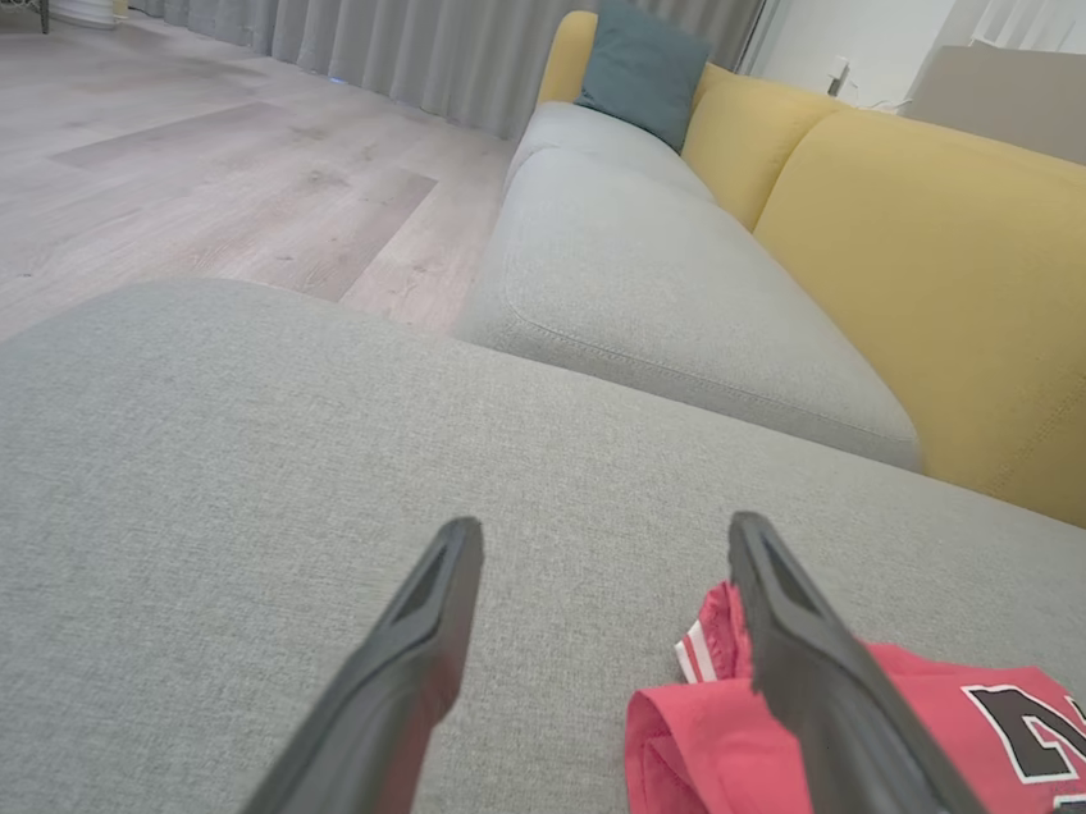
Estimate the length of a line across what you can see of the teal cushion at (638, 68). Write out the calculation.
Real size ≈ 42.4 cm
Opposite edges: (593, 48), (692, 94)
Size in the image = √((692 - 593)² + (94 - 48)²) = 109 px
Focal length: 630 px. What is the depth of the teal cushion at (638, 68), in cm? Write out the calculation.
Distance from the camera = focal length · real size / size in the image = 630 · 42.4 / 109 = 245.1 cm
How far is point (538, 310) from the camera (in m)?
0.653
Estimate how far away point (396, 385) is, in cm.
37.1
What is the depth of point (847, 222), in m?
1.171
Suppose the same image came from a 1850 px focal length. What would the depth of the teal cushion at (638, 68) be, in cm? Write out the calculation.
Distance from the camera = focal length · real size / size in the image = 1850 · 42.4 / 109 = 719.6 cm
